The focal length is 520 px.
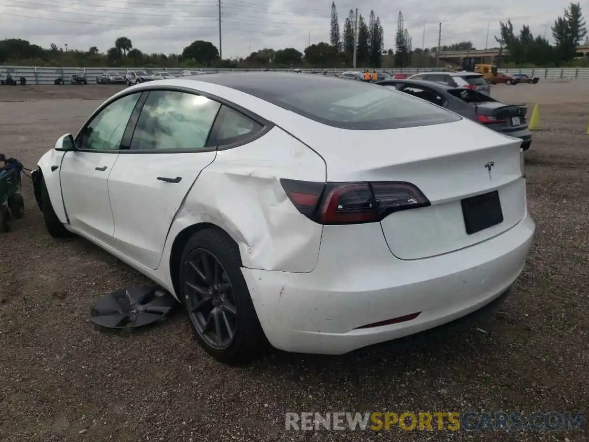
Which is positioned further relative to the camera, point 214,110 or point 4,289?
point 4,289

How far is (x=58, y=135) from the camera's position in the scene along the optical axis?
13.3 metres

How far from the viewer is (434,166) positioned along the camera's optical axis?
2.40 meters

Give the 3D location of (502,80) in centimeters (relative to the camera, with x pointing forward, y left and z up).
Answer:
(5241, -2097, 1418)

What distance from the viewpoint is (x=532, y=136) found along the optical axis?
12815 millimetres

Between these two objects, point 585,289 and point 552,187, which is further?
point 552,187

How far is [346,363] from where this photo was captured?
2942 mm

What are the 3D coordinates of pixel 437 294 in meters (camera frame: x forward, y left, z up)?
(2.37, -0.65, -0.34)

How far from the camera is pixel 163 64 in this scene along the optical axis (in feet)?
242

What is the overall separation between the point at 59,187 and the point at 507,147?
11.9 ft

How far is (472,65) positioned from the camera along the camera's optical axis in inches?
2529

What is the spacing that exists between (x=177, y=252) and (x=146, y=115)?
3.59 ft

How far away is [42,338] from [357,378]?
6.45 feet

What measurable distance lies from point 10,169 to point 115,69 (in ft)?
183

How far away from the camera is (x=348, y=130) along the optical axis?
2.58 meters

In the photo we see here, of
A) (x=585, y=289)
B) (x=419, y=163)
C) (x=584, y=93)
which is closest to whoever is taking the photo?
(x=419, y=163)

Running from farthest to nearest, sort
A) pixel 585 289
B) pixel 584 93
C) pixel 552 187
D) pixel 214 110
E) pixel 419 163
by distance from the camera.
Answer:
1. pixel 584 93
2. pixel 552 187
3. pixel 585 289
4. pixel 214 110
5. pixel 419 163

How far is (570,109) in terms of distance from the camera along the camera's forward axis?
68.2 ft

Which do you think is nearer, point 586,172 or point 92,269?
point 92,269

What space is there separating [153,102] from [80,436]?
2.15 metres

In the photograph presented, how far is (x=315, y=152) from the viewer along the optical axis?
2.41m

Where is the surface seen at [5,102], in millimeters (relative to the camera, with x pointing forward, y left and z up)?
(26968, 14961, 6136)

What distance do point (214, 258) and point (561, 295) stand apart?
2.55 meters
